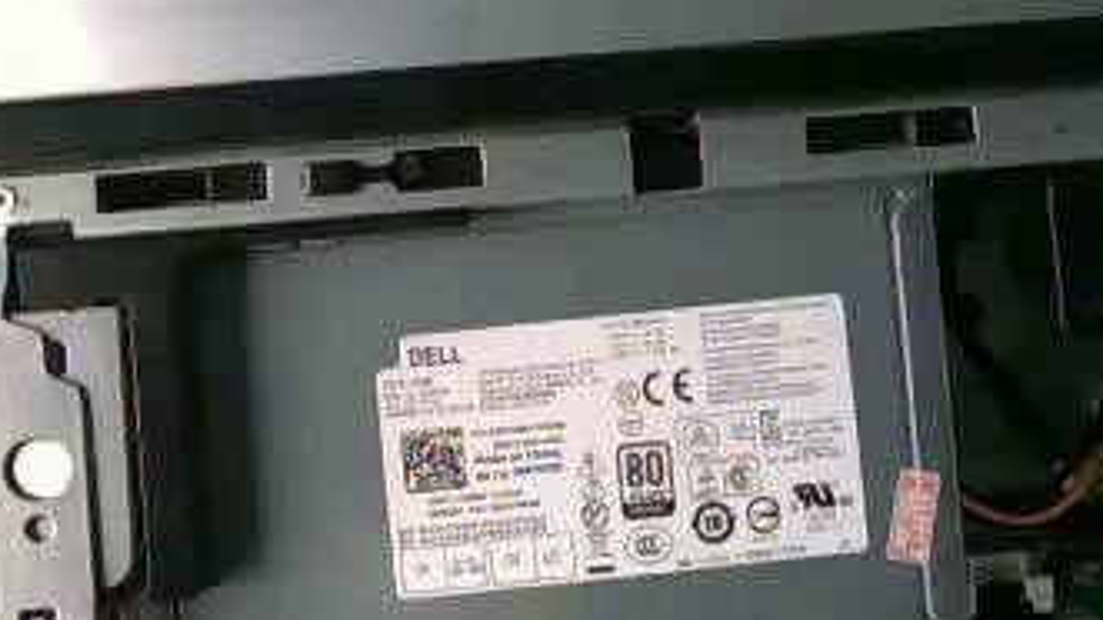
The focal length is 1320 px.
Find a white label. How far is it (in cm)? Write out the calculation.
Position in the image: (644, 441)
Edge pixels: (383, 471), (854, 422)
Apparent size = sqrt((854 - 383)**2 + (471 - 422)**2) = 474 px
True size ~ 7.7 cm
Depth = focal length * true size / apparent size = 1320 * 7.7 / 474 = 21.4 cm
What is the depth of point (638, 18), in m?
0.378
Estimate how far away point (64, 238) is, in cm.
20.6
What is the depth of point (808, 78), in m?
0.207
